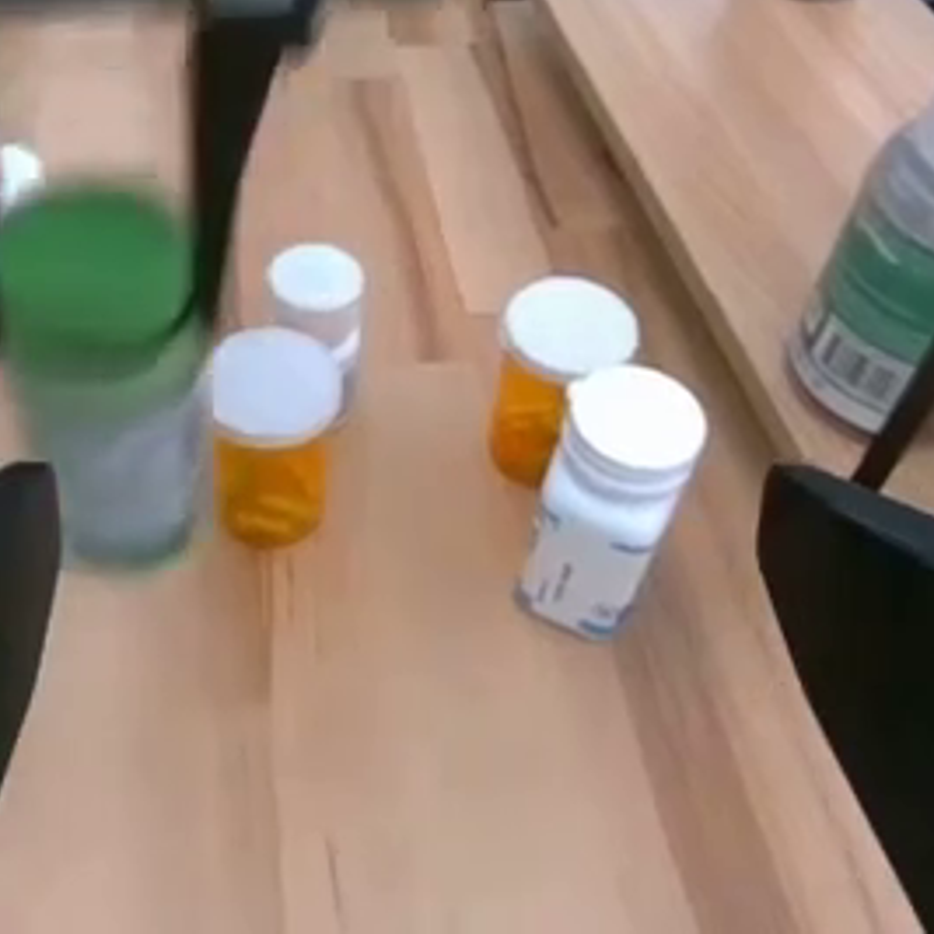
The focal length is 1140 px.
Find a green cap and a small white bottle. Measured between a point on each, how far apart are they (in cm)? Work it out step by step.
Green cap: at (89, 253), depth ≈ 24.6 cm
Small white bottle: at (631, 442), depth ≈ 32.4 cm
Difference across the image ≈ 14.7 cm
Depth difference = 32.4 - 24.6 = 7.8 cm
Distance = √(difference across the image² + depth difference²) = √(14.7² + 7.8²) = 16.6 cm
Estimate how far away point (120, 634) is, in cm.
36.9
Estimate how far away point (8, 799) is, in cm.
33.1
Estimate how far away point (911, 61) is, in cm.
54.4
